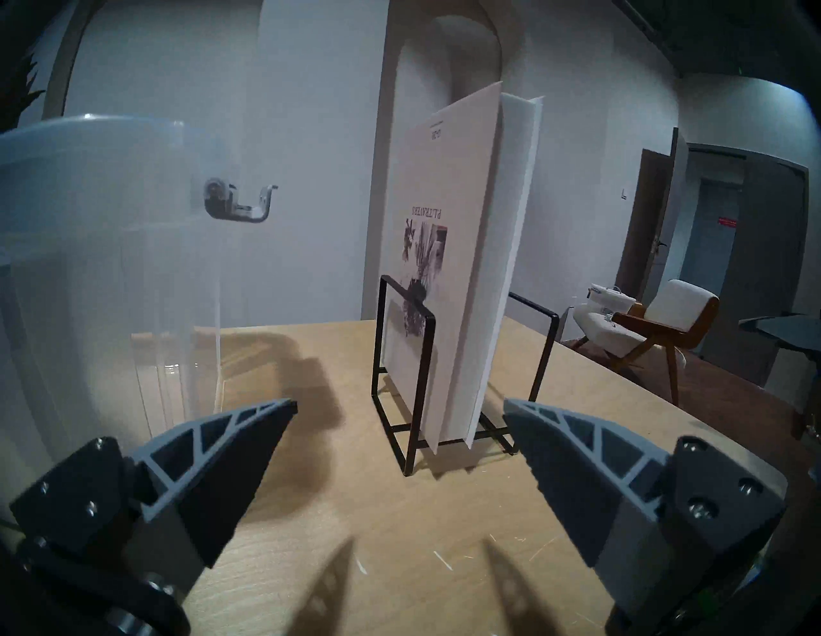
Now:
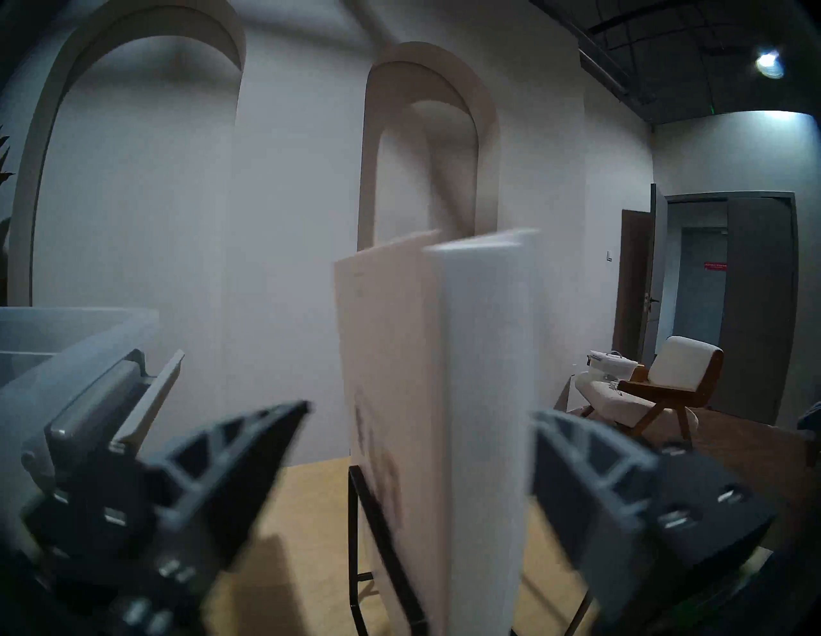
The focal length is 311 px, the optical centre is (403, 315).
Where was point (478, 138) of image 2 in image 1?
[502, 57]
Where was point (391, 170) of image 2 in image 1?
[410, 84]
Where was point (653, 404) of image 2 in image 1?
[644, 339]
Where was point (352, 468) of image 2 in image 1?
[380, 280]
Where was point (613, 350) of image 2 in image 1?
[615, 286]
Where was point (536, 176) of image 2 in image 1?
[558, 102]
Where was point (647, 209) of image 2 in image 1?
[667, 153]
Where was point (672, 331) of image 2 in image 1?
[678, 278]
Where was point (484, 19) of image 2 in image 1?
out of view
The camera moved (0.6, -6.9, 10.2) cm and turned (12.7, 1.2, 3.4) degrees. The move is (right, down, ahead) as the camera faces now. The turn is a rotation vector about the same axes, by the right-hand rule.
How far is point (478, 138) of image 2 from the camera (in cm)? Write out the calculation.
Match in image 1: (502, 57)
Lens distortion: too large to triangulate
Estimated depth ≈ 175.1 cm
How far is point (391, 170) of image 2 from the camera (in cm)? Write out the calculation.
Match in image 1: (410, 84)
Lens distortion: too large to triangulate
Estimated depth ≈ 152.6 cm
